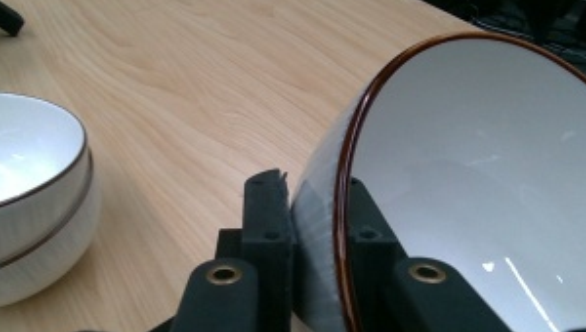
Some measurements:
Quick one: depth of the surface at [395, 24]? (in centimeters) 49.3 cm
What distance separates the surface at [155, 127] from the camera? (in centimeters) 34.1 cm
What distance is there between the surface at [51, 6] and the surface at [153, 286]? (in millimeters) 392 mm
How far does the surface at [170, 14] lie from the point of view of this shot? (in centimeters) 47.5 cm
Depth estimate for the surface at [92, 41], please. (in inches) 16.8 in
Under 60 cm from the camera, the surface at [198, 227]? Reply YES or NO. YES
